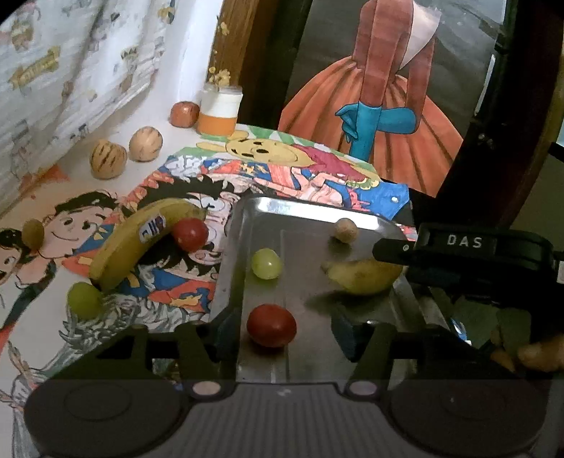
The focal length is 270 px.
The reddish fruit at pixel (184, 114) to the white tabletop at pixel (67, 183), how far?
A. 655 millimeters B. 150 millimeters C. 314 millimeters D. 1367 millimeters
C
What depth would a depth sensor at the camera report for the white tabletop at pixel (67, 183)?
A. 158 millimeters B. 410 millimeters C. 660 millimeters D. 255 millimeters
D
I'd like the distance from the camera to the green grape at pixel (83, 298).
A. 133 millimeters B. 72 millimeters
A
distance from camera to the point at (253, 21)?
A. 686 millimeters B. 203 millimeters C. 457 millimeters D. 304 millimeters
C
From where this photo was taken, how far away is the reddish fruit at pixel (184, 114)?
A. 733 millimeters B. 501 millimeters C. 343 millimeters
B
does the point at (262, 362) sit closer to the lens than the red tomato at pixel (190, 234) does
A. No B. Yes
B
